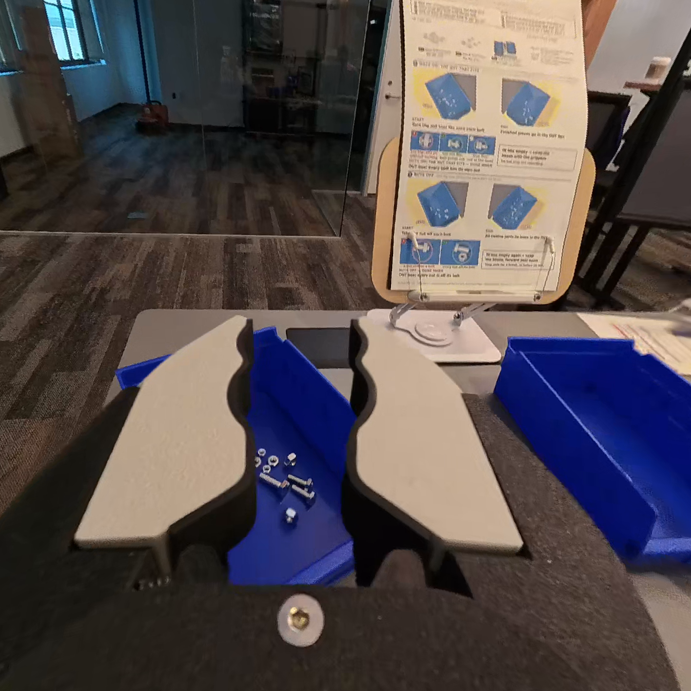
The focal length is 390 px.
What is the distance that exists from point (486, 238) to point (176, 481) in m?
0.63

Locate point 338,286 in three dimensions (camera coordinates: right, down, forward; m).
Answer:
(-0.059, -0.367, 2.446)

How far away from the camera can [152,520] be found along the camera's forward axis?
0.201 ft

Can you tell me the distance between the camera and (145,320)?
0.68m

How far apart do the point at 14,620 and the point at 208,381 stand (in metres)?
0.05

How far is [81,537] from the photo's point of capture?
5.8 centimetres

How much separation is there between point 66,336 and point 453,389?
2.07m

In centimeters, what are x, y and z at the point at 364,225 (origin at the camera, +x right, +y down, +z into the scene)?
(14.3, -103.0, 341.8)

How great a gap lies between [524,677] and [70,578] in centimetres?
6.0

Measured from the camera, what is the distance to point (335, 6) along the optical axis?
15.279 feet

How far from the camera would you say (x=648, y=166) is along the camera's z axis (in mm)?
1004

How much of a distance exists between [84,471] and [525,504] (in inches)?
3.13

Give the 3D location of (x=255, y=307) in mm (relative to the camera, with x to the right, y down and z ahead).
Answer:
(-502, -207, 2113)

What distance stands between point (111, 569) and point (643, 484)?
0.67m

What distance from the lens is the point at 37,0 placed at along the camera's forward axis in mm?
4004

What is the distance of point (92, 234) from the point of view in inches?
103.21

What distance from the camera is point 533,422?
571 millimetres

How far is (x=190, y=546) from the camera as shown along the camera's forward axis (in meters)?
0.06
